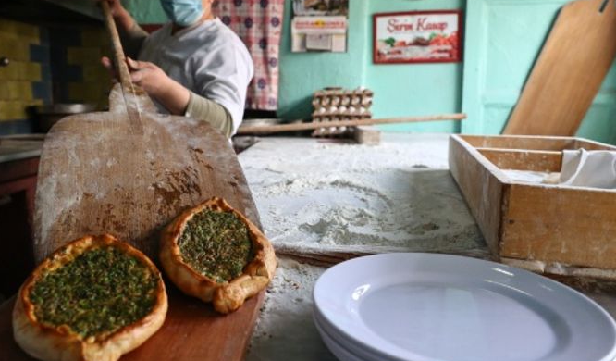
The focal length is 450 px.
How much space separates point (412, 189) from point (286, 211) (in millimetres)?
595

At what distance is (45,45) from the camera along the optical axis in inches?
136

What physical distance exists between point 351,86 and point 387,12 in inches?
28.5

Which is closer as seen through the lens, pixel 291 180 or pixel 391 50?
pixel 291 180

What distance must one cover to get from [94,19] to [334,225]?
2924 millimetres

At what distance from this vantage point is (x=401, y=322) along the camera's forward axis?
0.75 meters

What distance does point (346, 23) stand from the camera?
4.01m

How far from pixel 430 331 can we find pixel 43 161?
88 cm

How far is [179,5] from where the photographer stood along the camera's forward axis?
1.80 metres

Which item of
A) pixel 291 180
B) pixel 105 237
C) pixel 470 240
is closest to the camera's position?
pixel 105 237

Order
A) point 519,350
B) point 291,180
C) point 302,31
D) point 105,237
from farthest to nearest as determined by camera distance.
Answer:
point 302,31, point 291,180, point 105,237, point 519,350

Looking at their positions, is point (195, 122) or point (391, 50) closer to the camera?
point (195, 122)

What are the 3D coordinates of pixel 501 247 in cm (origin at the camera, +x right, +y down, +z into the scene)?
(43, 15, 104)

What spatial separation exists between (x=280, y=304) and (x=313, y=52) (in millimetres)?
3479

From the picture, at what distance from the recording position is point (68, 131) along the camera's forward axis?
3.57 ft

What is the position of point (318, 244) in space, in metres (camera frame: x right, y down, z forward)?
(0.02, 0.16, 1.15)

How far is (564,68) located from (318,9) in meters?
2.15

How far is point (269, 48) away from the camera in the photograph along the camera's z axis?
4.04m

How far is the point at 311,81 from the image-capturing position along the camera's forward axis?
4125 mm

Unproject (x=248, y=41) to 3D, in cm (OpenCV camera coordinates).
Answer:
(-55, -129, 405)

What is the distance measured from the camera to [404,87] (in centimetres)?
413

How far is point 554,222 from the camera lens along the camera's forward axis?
3.28 feet

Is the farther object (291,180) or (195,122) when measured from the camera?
(291,180)
